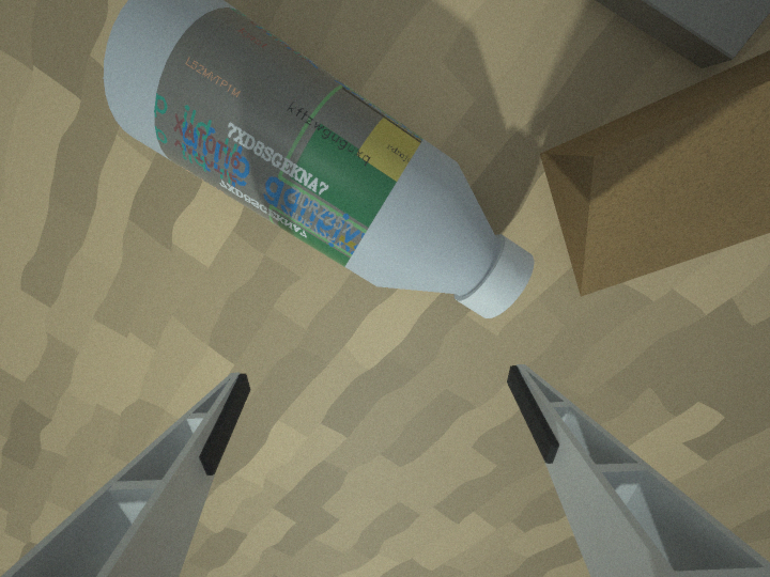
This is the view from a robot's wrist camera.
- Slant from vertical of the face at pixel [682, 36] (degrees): 0
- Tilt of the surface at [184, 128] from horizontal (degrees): 17
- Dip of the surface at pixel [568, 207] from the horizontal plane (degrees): 90
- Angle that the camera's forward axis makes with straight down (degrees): 23
